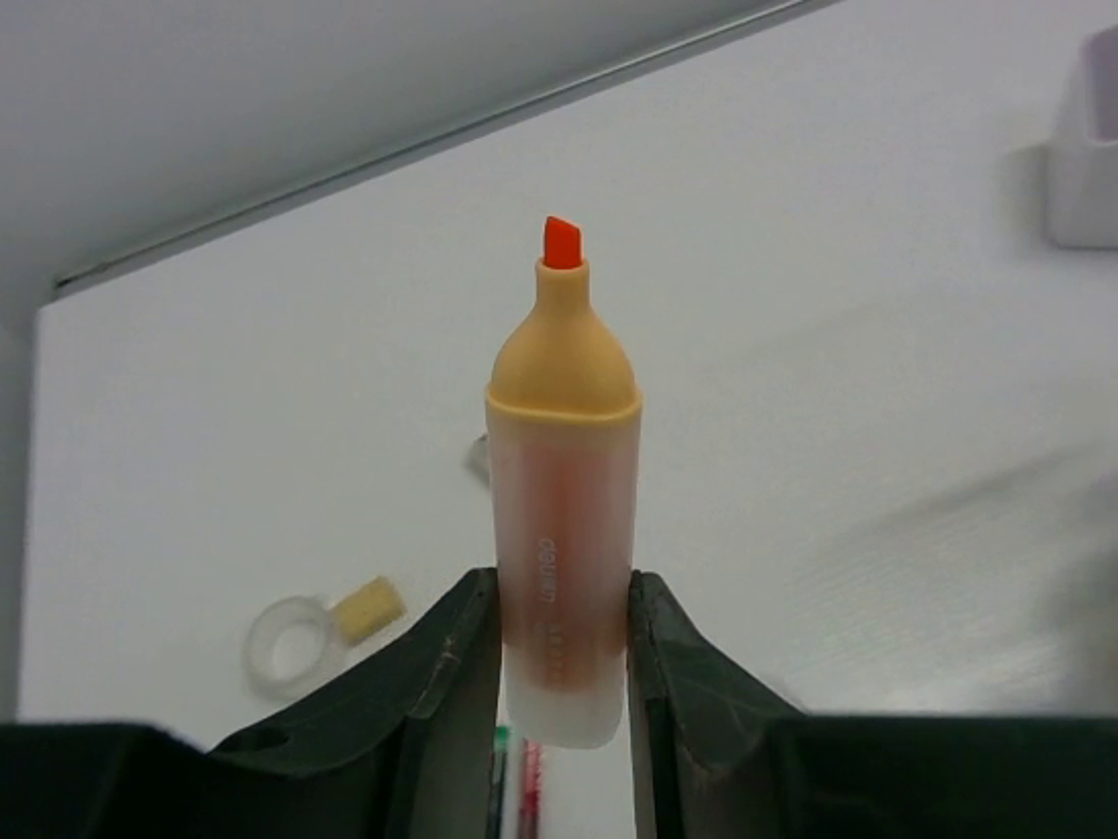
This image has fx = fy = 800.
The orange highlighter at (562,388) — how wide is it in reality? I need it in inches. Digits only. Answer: 0.9
